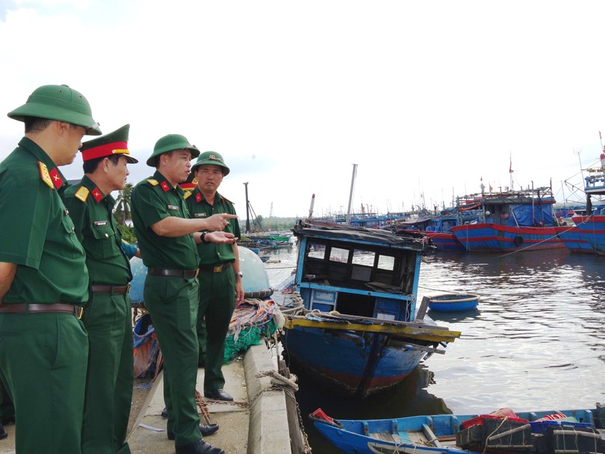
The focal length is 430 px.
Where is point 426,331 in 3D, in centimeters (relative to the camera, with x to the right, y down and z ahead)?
(188, 158, 665)

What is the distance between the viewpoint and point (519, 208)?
39.7m

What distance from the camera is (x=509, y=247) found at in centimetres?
3669

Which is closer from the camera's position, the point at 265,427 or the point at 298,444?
the point at 265,427

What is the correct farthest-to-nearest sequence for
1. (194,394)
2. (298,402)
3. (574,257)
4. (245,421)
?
1. (574,257)
2. (298,402)
3. (245,421)
4. (194,394)

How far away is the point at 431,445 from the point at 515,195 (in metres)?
39.0

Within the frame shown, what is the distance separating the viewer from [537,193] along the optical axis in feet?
130

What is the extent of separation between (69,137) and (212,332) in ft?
7.58

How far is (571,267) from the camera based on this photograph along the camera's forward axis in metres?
26.2

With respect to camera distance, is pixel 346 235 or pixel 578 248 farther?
pixel 578 248

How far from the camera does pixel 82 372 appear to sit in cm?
189

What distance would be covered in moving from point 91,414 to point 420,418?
4668mm

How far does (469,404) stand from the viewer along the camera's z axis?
834cm

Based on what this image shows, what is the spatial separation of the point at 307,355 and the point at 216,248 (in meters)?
4.71

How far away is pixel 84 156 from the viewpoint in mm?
2640

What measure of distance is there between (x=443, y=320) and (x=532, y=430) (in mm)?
9800

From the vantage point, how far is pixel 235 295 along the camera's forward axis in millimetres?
4017

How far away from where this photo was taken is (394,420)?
18.9 feet

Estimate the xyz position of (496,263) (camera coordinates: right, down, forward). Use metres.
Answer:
(13.18, 2.51, 29.87)

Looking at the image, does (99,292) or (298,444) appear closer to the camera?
(99,292)

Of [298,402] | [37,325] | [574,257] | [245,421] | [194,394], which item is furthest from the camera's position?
[574,257]

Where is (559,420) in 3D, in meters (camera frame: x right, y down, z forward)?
(3.12, 2.36, 5.35)

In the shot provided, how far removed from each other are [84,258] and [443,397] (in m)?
8.42
